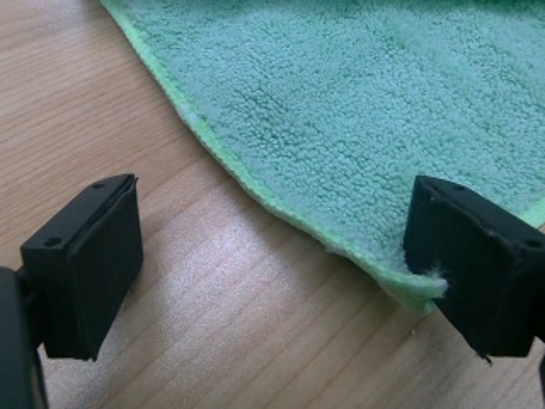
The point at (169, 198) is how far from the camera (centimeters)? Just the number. 10.9
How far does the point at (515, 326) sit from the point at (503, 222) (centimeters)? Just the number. 1.9
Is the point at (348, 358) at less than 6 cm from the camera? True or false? false
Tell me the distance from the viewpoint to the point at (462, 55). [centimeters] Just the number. 13.4
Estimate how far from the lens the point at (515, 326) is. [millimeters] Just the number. 69
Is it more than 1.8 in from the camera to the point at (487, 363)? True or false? true
